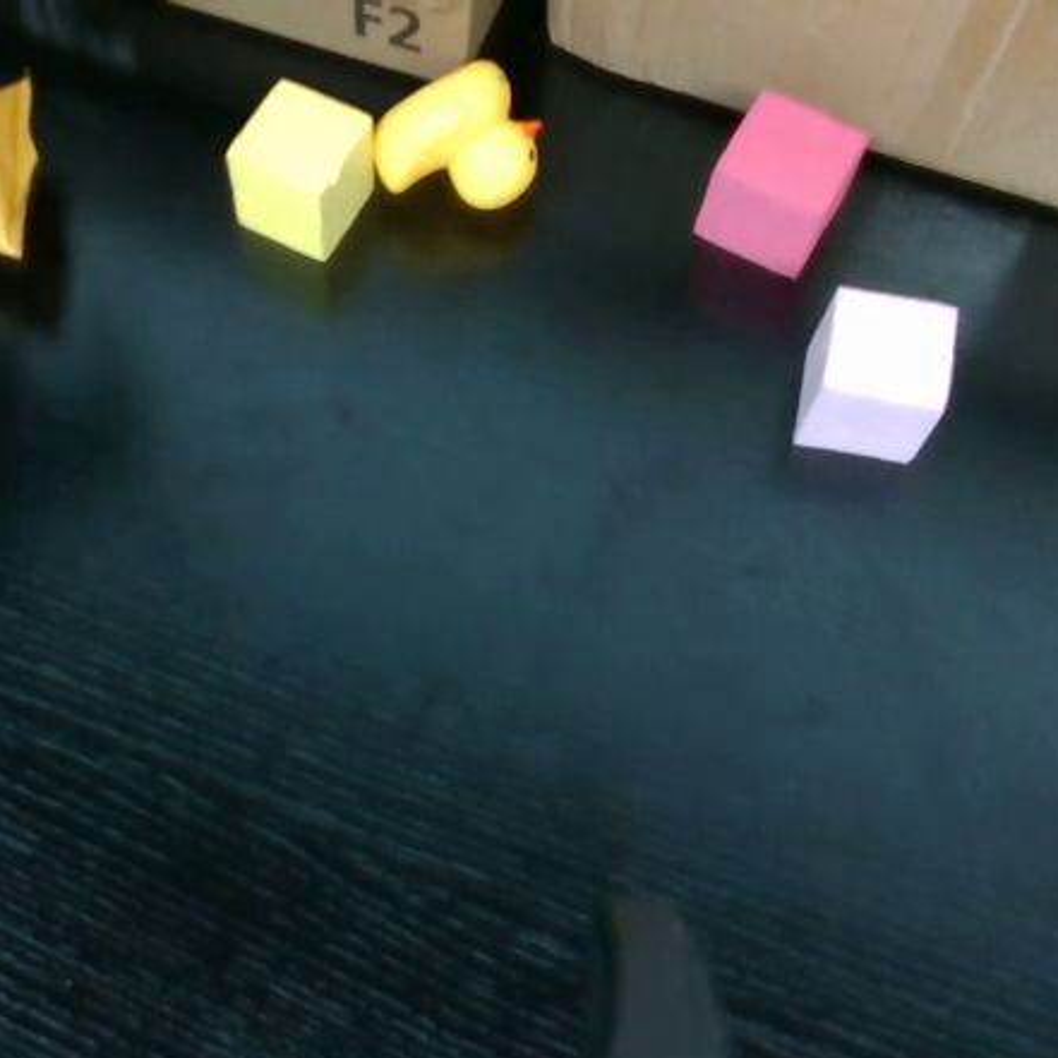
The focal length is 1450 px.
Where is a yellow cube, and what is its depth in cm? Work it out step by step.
Pixel: (296, 166)
Endpoints: (266, 239), (336, 99)
Size in pixels = √((336 − 266)² + (239 − 99)²) = 157 px
Real size ≈ 5.2 cm
Depth = focal length × real size / size in pixels = 1450 × 5.2 / 157 = 48.0 cm
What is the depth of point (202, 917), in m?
0.42
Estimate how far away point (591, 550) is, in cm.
46.1
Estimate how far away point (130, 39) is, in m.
0.54
